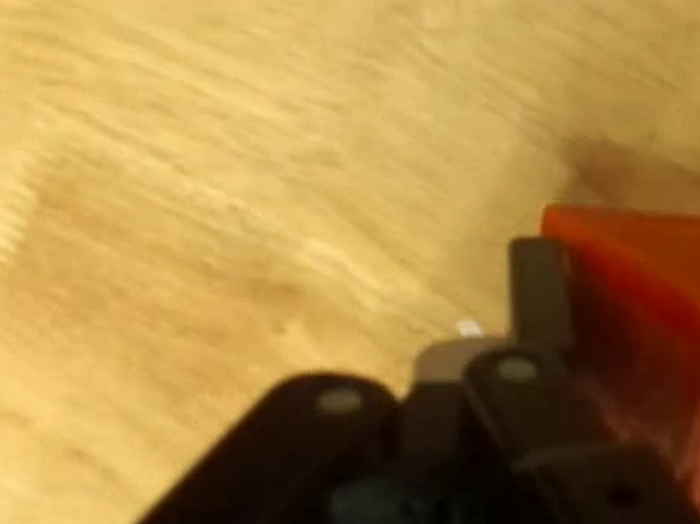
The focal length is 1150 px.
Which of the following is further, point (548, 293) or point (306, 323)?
point (306, 323)

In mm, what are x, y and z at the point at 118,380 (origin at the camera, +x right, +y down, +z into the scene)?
(-47, 24, 246)

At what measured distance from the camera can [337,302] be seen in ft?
0.740

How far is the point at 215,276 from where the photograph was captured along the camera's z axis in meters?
0.230

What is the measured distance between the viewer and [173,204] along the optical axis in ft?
0.743

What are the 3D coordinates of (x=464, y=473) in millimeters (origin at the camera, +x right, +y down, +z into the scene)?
(12, 21, 116)

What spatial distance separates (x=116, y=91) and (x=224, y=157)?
23mm

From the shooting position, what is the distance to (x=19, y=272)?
0.793 ft

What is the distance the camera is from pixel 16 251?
24.0 centimetres

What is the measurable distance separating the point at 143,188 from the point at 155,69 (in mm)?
24

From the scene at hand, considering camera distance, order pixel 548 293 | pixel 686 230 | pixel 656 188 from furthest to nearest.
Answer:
1. pixel 656 188
2. pixel 686 230
3. pixel 548 293

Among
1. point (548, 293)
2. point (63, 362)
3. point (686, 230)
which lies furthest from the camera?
point (63, 362)

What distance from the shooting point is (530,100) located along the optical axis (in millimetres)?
200

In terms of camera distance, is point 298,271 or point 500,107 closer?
point 500,107

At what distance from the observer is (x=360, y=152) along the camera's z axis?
212 mm

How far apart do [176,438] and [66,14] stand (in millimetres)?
89

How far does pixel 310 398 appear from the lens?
118 millimetres

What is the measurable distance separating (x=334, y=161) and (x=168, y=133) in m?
0.032

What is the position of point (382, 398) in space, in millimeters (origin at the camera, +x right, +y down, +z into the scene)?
(4, 15, 124)

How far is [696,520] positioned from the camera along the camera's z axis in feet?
0.297

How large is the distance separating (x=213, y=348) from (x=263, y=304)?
1.5cm

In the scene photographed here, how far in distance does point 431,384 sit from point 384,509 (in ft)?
0.055

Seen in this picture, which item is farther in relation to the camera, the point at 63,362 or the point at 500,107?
the point at 63,362
